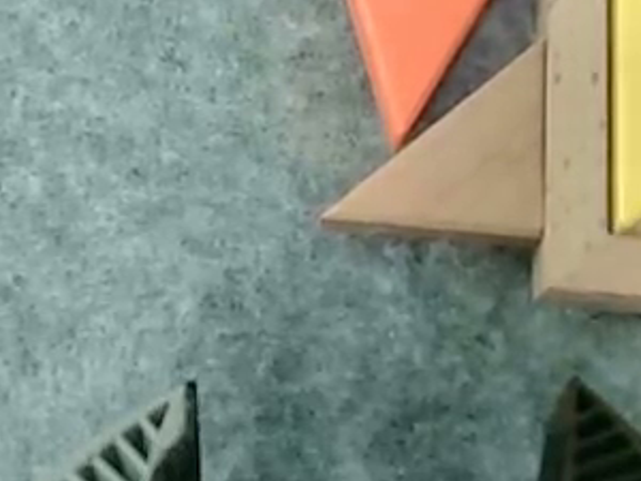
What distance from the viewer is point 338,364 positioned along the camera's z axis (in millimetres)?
138

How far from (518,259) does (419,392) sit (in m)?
0.025

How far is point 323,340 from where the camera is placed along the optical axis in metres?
0.139

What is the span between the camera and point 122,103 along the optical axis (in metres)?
0.148

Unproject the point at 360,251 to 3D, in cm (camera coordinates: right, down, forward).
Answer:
(0.6, 0.2, 14.3)

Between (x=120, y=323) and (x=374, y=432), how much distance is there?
0.039 meters

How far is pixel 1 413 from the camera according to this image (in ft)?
0.436

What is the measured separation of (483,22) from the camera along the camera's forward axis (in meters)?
0.157

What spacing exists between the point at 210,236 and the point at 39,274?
2.5 centimetres

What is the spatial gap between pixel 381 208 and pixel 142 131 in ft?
0.126

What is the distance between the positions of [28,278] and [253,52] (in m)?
0.049

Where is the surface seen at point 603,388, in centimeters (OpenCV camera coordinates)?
(4.0, 2.1, 13.9)

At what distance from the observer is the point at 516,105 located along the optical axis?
0.144 m

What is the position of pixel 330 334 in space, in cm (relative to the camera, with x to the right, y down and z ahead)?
(0.1, 1.3, 13.9)

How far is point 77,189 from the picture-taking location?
0.144m

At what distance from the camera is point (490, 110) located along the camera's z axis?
0.144 metres

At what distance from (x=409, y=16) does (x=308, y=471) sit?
0.228 ft

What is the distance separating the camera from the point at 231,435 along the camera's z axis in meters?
0.134
